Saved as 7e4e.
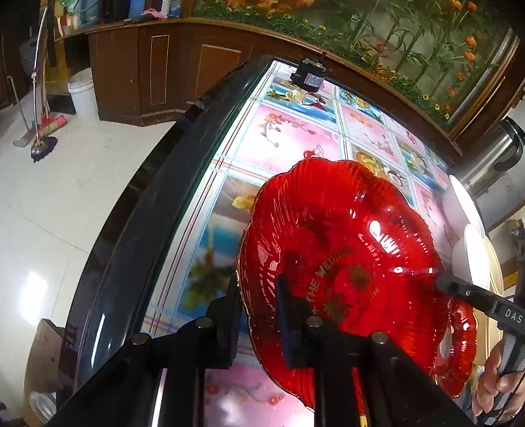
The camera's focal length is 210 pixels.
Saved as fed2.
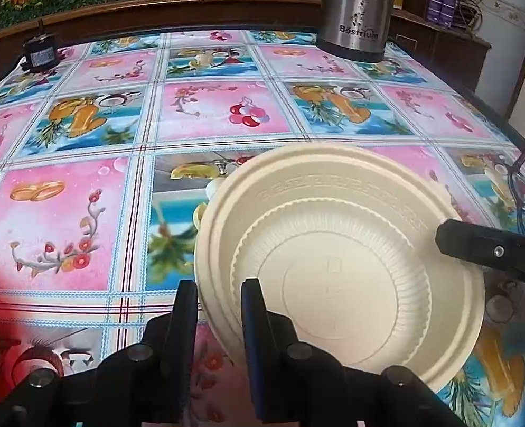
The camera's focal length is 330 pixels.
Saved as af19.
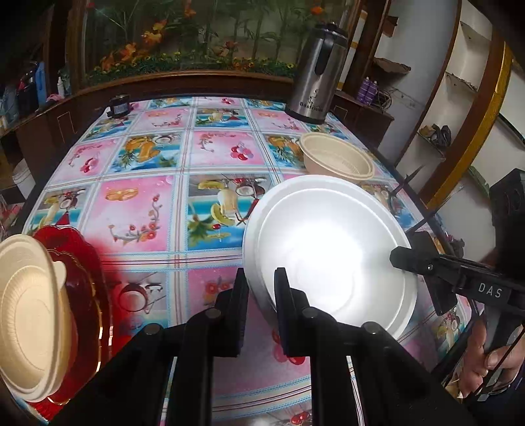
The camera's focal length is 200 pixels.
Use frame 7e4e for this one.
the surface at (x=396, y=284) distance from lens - 7.0 inches.
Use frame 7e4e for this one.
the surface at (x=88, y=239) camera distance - 29.6 inches.
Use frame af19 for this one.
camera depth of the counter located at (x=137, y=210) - 8.9 inches.
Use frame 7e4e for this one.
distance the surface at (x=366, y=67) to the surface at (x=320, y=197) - 46.7 inches.
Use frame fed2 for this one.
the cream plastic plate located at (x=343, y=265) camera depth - 7.3 inches.
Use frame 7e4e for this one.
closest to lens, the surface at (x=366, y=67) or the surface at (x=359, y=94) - The surface at (x=359, y=94).
